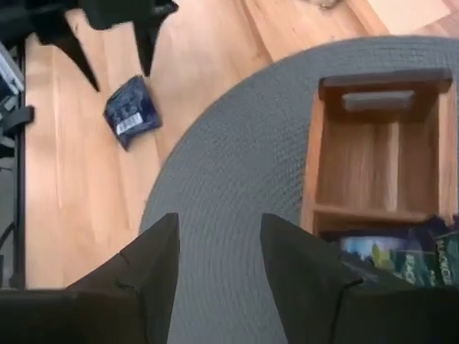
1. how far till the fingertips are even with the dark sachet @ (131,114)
Approximately 0.239 m
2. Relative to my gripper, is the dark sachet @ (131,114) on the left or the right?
Left
